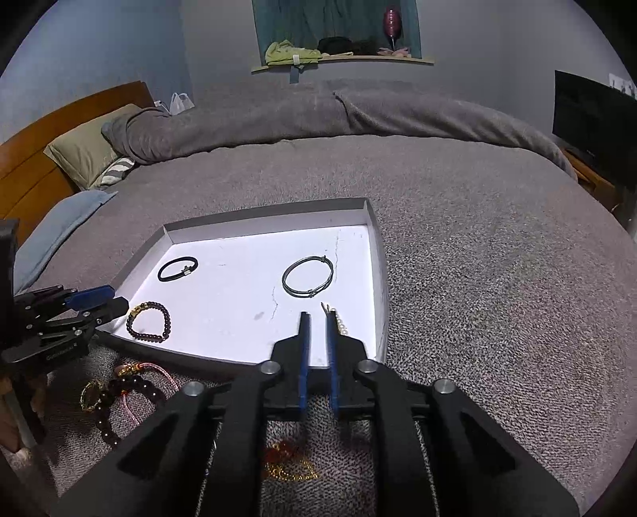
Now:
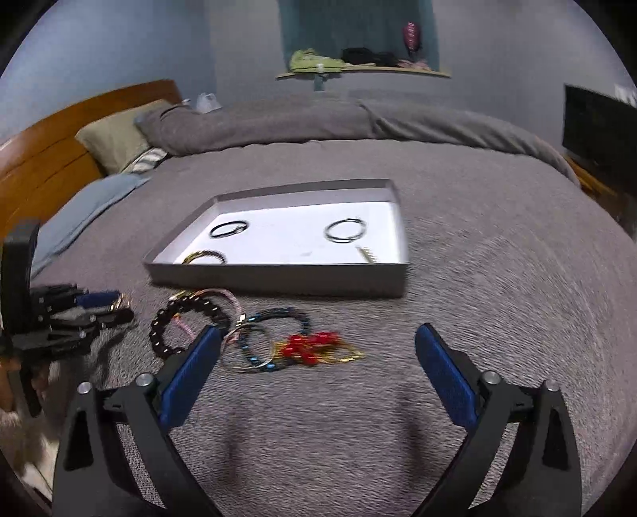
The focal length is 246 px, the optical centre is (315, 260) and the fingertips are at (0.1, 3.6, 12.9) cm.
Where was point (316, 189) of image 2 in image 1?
[278, 214]
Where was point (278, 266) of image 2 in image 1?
[216, 361]
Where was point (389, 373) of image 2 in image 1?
[350, 496]
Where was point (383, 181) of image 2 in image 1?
[359, 200]
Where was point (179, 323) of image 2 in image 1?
[124, 404]
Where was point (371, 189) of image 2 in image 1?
[345, 210]
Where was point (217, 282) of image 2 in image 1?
[158, 356]
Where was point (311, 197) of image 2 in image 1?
[273, 223]
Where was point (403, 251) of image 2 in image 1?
[381, 317]
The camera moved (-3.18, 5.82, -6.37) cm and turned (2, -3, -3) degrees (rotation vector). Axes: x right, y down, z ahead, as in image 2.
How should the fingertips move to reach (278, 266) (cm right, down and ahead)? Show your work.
Match in image 1: (216, 361)
Lens distortion: too large to triangulate
Depth by eye ~ 19.8 cm
Right of the camera = (x - centre x) * depth / focal length = (278 - 315) * 19.8 / 246 = -3.0 cm
Down from the camera = (y - centre y) * depth / focal length = (266 - 260) * 19.8 / 246 = 0.5 cm
Offset = (right, down, depth) - fingertips = (-3.0, 0.5, 19.8) - (0.1, 3.6, 12.9) = (-3.1, -3.1, 6.9) cm
Between the fingers? no
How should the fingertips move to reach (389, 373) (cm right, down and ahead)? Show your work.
Match in image 1: (350, 496)
Lens distortion: too large to triangulate
Depth by eye ~ 14.4 cm
Right of the camera ~ 4.9 cm
Down from the camera ~ 7.4 cm
Offset = (right, down, depth) - fingertips = (4.9, 7.4, 14.4) - (0.1, 3.6, 12.9) = (4.8, 3.8, 1.5) cm
Between the fingers? no
